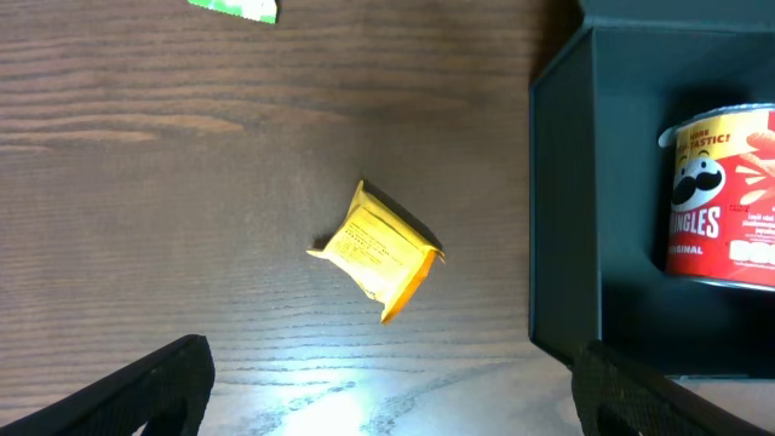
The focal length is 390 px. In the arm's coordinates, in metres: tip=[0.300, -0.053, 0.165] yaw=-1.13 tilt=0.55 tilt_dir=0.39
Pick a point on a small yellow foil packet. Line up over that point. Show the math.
Small yellow foil packet: pixel (378, 248)
Spot straight below the gripper: (381, 295)
Gap right in the picture ≈ -0.002 m
Gap up in the picture ≈ 0.029 m
Picture right, in the arm's axes = (cos(yaw), sin(yaw)) = (cos(-1.13), sin(-1.13)) = (0.427, -0.904)
Picture up, in the arm's axes = (-sin(yaw), cos(yaw)) = (0.904, 0.427)
Move = gap right · picture right + gap up · picture up = -0.002 · (0.427, -0.904) + 0.029 · (0.904, 0.427) = (0.025, 0.014) m
Goal = tip + move = (0.300, -0.053) + (0.025, 0.014) = (0.325, -0.039) m
Distance to move = √(0.025² + 0.014²) = 0.029 m
Lined up before moving (within 0.02 m)? 0.029 ≥ 0.02, so no
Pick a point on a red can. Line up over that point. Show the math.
Red can: pixel (722, 199)
Spot straight below the gripper: (381, 295)
Gap right in the picture ≈ 0.192 m
Gap up in the picture ≈ 0.058 m
Picture right, in the arm's axes = (cos(yaw), sin(yaw)) = (cos(-1.13), sin(-1.13)) = (0.427, -0.904)
Picture up, in the arm's axes = (-sin(yaw), cos(yaw)) = (0.904, 0.427)
Move = gap right · picture right + gap up · picture up = 0.192 · (0.427, -0.904) + 0.058 · (0.904, 0.427) = (0.134, -0.149) m
Goal = tip + move = (0.300, -0.053) + (0.134, -0.149) = (0.434, -0.202) m
Distance to move = √(0.134² + (-0.149)²) = 0.200 m
Lined up before moving (within 0.02 m)? 0.200 ≥ 0.02, so no
